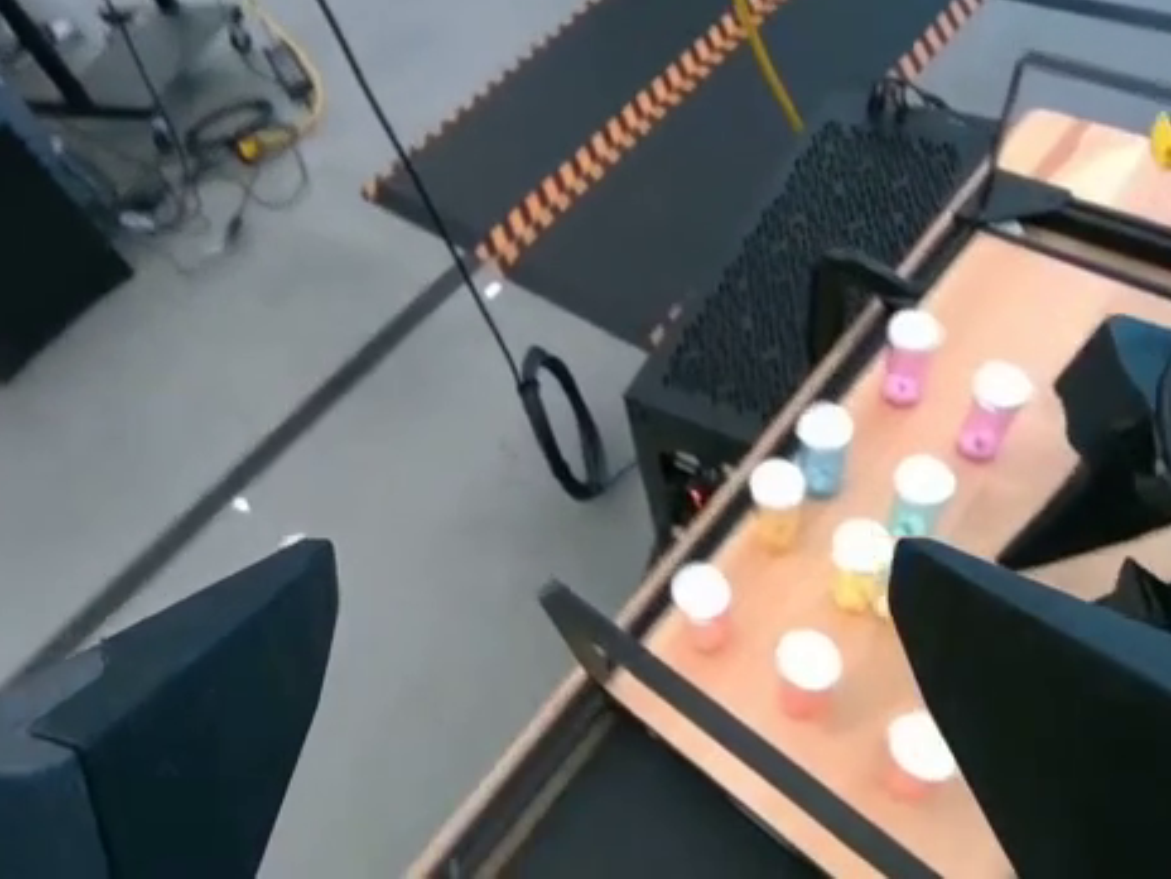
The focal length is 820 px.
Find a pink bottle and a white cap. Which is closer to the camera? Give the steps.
Pink bottle: at (912, 327), depth: about 45.2 cm
White cap: at (806, 652), depth: about 36.8 cm
Depths: 36.8 < 45.2
Closer to the camera: white cap
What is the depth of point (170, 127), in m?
2.452
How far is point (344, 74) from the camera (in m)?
2.593
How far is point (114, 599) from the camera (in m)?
1.644
